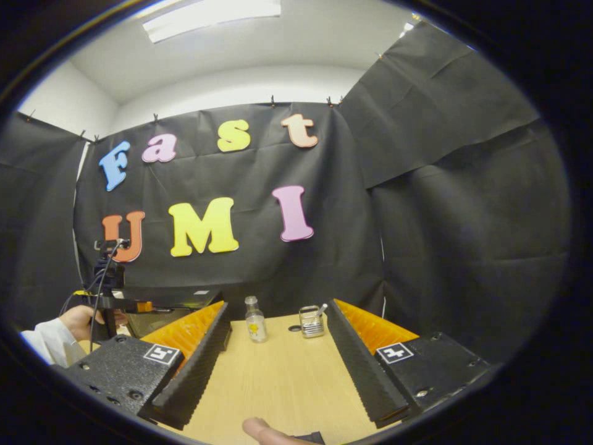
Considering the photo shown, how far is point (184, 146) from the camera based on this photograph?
95.7 cm

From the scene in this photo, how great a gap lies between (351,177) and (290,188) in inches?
13.68

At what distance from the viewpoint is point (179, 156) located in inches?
37.05

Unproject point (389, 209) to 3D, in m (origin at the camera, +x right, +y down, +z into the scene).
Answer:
(0.445, -0.069, 0.876)

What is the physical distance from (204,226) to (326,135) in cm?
91.5

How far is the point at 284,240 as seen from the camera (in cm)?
95.5

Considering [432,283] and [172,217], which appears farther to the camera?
[172,217]

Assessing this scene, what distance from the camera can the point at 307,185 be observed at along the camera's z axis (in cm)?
102.1

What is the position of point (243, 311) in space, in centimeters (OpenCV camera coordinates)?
(-25.0, 49.9, 86.1)

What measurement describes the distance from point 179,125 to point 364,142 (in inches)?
44.85

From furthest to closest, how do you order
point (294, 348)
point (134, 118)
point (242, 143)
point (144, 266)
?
point (134, 118) → point (242, 143) → point (144, 266) → point (294, 348)

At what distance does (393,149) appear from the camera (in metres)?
0.785

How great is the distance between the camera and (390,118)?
0.742 meters

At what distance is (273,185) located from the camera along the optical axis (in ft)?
3.315

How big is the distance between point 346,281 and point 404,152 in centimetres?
74.5

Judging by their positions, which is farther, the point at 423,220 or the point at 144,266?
the point at 144,266

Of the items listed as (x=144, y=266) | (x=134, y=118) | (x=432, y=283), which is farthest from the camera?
(x=134, y=118)

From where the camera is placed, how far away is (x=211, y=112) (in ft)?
3.405

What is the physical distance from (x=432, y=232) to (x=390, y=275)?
35.7 centimetres

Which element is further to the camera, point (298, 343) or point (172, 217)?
point (172, 217)

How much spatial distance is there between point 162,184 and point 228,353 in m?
0.983

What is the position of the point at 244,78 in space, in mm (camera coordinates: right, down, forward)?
(-504, -1821, 1584)

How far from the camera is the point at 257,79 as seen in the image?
5.223ft
